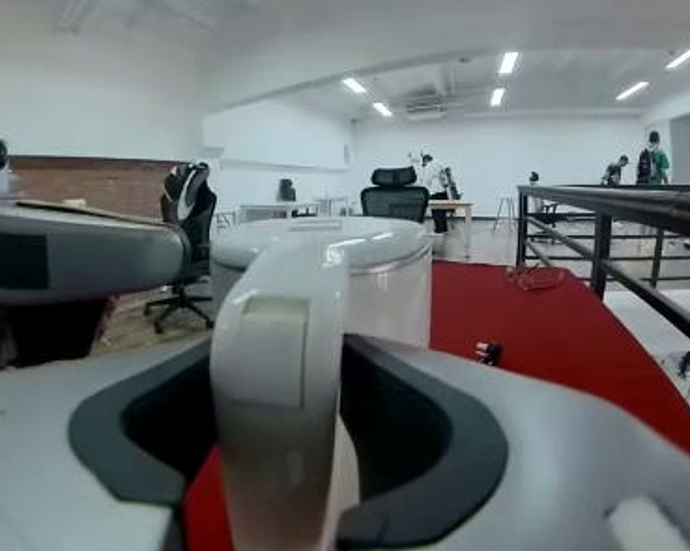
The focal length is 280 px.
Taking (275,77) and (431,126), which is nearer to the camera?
(275,77)

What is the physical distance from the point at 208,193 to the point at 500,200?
567.9cm

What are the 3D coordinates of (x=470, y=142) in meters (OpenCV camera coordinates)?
(2.719, -2.596, 5.314)

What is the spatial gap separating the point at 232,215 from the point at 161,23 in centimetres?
284.7

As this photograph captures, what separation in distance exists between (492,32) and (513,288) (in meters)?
2.171

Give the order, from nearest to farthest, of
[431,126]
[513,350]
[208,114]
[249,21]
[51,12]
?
[513,350] < [51,12] < [249,21] < [208,114] < [431,126]

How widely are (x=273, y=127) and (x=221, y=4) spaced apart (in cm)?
229.2

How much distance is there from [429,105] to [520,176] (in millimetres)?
2365

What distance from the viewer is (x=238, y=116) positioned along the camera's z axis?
3472 mm

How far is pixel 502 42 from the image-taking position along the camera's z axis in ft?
5.264

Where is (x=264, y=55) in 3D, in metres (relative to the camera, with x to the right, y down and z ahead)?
(-0.811, -2.375, 2.335)

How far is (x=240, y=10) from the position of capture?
216.5 cm

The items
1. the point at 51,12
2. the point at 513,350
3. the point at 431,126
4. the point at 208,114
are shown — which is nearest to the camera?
the point at 513,350

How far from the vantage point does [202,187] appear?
6.330 feet

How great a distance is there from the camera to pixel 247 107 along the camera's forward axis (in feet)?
11.770

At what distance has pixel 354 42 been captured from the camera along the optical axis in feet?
6.528

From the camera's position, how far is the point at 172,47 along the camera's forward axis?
222.3 centimetres

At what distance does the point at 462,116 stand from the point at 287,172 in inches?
152.89

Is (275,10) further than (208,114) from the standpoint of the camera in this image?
No

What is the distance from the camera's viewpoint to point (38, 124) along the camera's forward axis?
4.373 feet

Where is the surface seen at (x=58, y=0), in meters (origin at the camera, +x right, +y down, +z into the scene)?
(-2.646, -2.417, 0.913)

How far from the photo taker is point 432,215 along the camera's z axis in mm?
5075

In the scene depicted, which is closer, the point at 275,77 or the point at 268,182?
the point at 275,77
